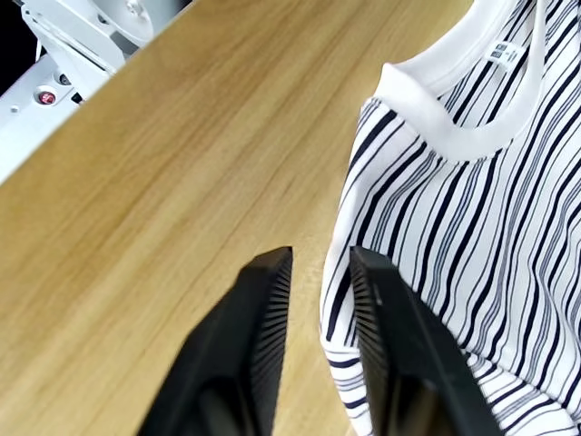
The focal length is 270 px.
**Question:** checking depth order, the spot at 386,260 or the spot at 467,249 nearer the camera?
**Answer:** spot at 386,260

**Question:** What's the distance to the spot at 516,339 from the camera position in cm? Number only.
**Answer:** 15.8

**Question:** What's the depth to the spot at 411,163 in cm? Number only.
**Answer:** 15.1

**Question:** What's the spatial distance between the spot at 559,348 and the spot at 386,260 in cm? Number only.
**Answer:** 15.4

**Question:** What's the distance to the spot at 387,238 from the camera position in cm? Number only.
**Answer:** 14.8

